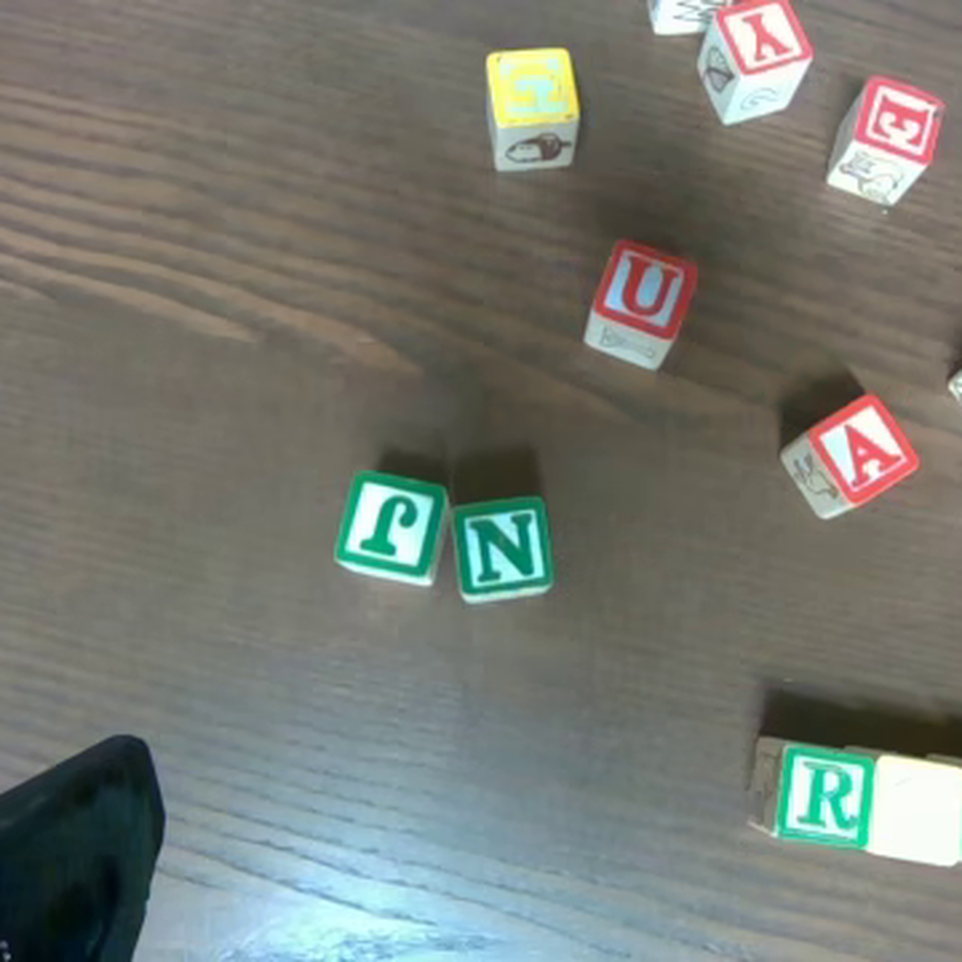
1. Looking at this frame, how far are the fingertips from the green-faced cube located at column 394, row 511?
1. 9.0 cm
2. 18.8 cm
2. 18.8 cm
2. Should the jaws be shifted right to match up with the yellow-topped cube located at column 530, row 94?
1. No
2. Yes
1. No
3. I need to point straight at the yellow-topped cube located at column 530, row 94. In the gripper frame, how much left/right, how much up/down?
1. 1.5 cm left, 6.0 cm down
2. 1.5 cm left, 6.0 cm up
2. 1.5 cm left, 6.0 cm up
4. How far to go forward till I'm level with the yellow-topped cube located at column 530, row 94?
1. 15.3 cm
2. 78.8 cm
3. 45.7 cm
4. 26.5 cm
4. 26.5 cm
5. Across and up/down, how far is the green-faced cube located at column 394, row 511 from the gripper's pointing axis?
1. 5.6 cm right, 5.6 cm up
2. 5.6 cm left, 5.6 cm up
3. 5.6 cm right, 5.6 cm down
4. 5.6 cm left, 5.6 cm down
4. 5.6 cm left, 5.6 cm down
